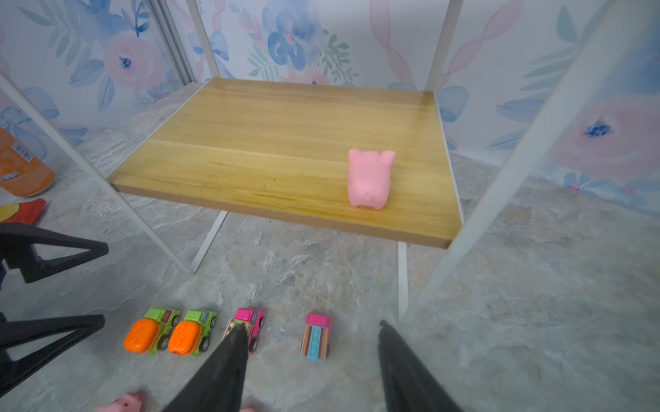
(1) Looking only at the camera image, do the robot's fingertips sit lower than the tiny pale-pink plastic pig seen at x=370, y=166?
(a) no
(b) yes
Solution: (b)
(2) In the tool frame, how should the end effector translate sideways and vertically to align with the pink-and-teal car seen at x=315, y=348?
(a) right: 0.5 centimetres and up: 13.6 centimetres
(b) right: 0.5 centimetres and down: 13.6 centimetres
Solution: (b)
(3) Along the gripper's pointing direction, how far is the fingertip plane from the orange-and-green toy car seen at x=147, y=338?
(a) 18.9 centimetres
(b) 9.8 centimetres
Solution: (b)
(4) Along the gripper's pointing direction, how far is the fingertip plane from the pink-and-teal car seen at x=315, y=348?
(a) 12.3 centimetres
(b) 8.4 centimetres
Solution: (b)
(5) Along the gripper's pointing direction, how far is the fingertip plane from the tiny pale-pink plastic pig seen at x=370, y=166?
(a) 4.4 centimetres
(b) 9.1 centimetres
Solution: (b)
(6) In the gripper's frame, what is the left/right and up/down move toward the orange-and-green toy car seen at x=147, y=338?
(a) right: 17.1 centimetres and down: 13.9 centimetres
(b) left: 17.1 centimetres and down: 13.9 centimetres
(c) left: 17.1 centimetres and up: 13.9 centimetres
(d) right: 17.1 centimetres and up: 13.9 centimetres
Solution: (b)
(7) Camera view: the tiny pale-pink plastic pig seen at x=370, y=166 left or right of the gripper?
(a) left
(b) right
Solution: (b)
